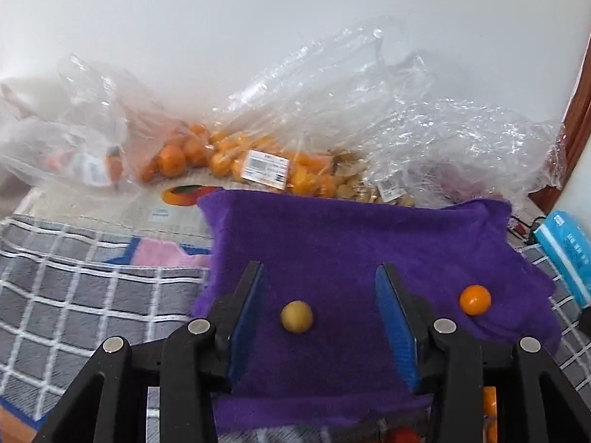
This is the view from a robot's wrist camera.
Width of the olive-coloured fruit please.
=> The real width of the olive-coloured fruit is roughly 25 mm.
